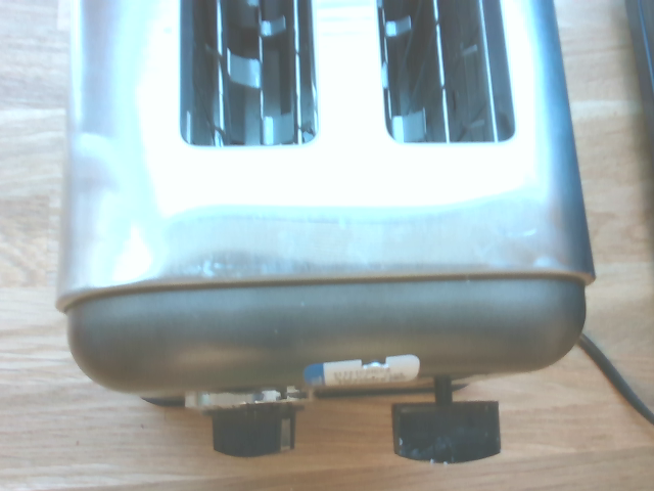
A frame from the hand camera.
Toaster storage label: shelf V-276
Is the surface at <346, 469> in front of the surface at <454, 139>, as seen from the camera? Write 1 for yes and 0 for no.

0

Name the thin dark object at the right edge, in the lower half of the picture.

It is a dark power cord or cable.

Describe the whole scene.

A shiny silver two-slot toaster sits on a light wood-grain surface, seen from above. Its dark grey end faces the bottom of the picture, with two black controls sticking out and a small blue-and-white label near them. Bright light washes out much of the metal top.

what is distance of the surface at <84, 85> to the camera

~17.6 centimeters

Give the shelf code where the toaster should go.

Shelf V-276

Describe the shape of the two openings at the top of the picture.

They are long, narrow rectangular slots with rounded corners.

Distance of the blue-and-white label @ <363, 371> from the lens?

~17.2 centimeters

